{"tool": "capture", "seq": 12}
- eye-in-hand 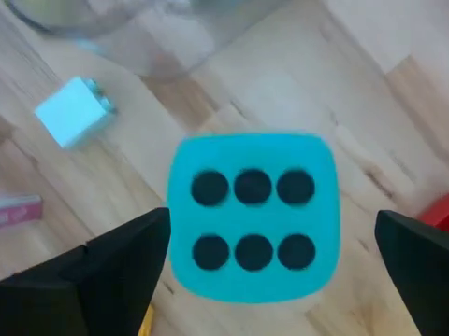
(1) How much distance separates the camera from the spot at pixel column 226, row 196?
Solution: ~13.5 cm
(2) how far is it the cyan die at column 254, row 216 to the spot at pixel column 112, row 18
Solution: ~18.0 cm
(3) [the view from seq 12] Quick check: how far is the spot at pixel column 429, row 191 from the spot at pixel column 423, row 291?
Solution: ~15.2 cm
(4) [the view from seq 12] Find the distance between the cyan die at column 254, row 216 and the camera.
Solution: ~13.4 cm
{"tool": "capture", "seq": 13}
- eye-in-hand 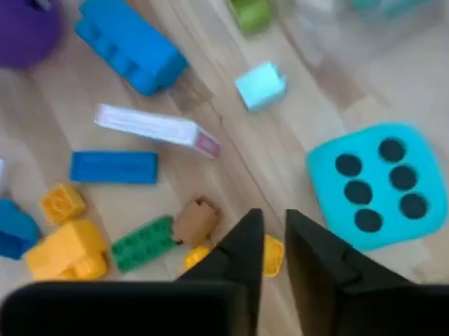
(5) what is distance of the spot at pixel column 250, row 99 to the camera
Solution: ~28.8 cm
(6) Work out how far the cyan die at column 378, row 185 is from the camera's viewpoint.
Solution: ~19.0 cm
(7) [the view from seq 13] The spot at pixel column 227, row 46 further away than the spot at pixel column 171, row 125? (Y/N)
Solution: Y
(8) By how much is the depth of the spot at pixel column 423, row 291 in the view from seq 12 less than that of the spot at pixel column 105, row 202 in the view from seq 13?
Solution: 25.6 cm
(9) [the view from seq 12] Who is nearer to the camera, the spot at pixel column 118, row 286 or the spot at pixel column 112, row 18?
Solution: the spot at pixel column 118, row 286
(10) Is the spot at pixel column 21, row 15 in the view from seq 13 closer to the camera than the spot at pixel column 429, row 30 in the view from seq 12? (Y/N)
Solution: N
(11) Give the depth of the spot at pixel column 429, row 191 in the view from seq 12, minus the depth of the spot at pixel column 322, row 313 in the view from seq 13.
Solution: 13.4 cm
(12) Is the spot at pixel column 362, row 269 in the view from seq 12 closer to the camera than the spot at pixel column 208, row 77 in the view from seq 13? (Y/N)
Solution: Y
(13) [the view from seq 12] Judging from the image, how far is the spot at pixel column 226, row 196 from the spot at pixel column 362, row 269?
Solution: ~13.4 cm
